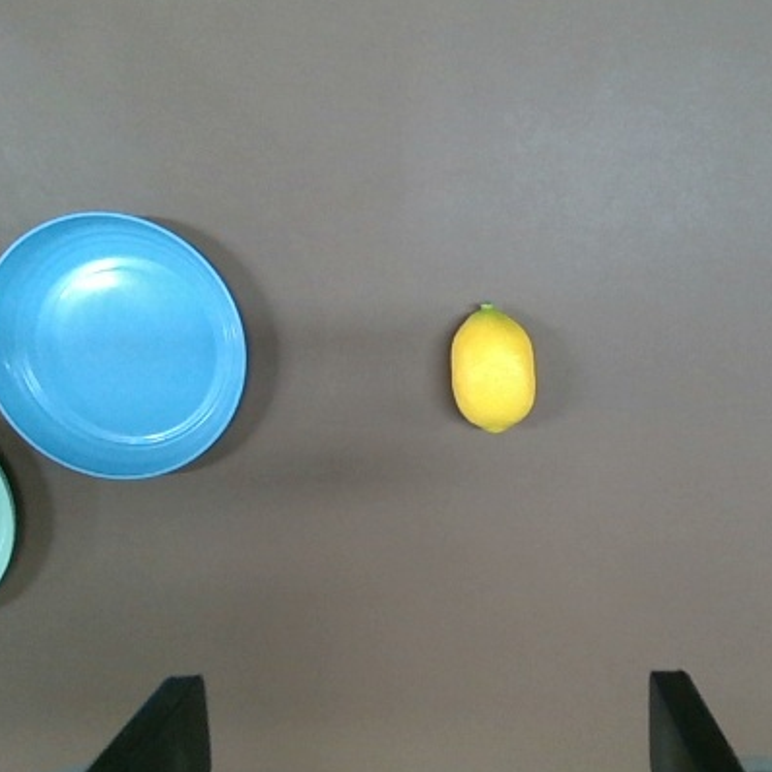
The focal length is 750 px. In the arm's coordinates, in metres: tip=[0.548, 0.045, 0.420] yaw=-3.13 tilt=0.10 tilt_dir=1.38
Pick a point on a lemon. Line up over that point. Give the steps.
Lemon: at (489, 353)
Where the gripper would land: (469, 384)
Error right in the image ≈ 0.014 m
Error up in the image ≈ 0.022 m
Image right, in the arm's axes = (cos(yaw), sin(yaw)) = (cos(-3.13), sin(-3.13)) = (-1.000, -0.012)
Image up, in the arm's axes = (-sin(yaw), cos(yaw)) = (0.012, -1.000)
Move = error right * image right + error up * image up = 0.014 * (-1.000, -0.012) + 0.022 * (0.012, -1.000) = (-0.014, -0.022) m
New position = tip + move = (0.548, 0.045) + (-0.014, -0.022) = (0.534, 0.023) m
Distance to move = sqrt((-0.014)^2 + (-0.022)^2) = 0.026 m
Lined up before moving (within 0.02 m)? 0.026 >= 0.02, so no
